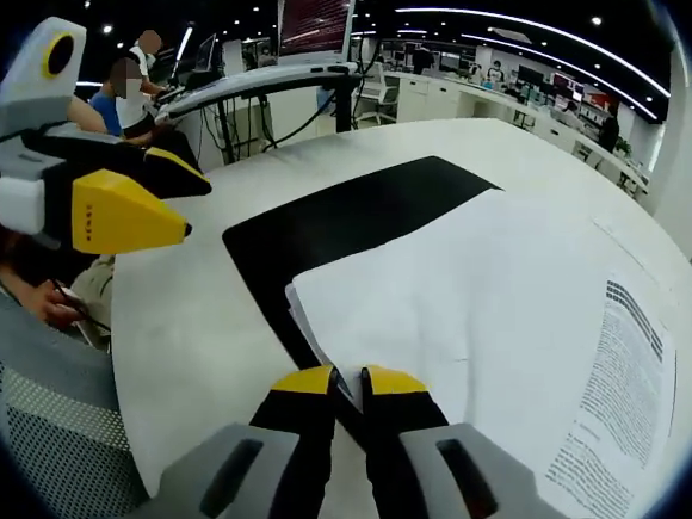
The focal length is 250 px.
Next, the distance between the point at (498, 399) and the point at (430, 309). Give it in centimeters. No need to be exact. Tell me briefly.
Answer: ~7 centimetres
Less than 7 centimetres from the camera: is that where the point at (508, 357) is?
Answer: no
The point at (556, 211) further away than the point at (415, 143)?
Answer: no
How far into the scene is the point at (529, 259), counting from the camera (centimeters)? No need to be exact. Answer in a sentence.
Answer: The camera is 18 centimetres from the point at (529, 259).
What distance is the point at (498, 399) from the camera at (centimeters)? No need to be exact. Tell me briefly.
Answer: 10 centimetres or so.
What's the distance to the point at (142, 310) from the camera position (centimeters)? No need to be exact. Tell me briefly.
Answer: 15 centimetres or so.
